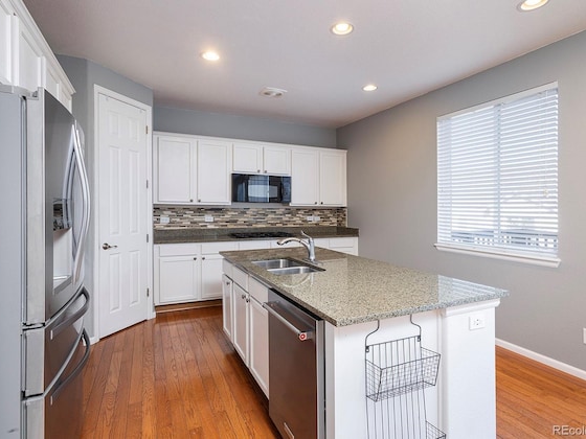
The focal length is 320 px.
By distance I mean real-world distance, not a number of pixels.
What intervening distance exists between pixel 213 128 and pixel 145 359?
10.1 ft

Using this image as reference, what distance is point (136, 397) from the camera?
2064mm

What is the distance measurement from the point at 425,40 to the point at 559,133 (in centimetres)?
126

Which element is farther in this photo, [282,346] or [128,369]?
[128,369]

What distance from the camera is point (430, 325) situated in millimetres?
1447

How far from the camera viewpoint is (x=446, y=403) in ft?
4.72

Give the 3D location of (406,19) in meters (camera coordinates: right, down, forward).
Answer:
(0.79, -1.39, 2.23)

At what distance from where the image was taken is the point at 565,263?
2.48 meters

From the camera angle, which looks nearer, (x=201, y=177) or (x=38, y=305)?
(x=38, y=305)

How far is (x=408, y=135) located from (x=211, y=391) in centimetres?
345

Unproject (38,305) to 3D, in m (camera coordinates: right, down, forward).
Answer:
(-0.93, 0.31, 1.14)

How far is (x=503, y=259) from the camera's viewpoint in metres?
2.88

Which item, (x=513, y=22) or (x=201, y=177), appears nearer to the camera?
(x=513, y=22)

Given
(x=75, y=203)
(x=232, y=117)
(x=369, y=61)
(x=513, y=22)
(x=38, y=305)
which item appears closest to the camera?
(x=38, y=305)

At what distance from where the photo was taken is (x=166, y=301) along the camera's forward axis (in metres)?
3.78

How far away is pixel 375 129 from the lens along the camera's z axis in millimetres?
4478

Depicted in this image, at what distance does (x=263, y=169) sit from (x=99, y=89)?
216 centimetres

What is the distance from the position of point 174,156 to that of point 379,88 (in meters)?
2.56

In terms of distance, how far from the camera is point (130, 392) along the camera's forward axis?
2121 mm

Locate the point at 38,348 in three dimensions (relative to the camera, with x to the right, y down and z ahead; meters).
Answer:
(-0.93, 0.47, 1.14)

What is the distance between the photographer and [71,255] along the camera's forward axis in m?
1.47

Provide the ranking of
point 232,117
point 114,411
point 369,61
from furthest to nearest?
1. point 232,117
2. point 369,61
3. point 114,411

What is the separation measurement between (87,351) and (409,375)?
157 centimetres
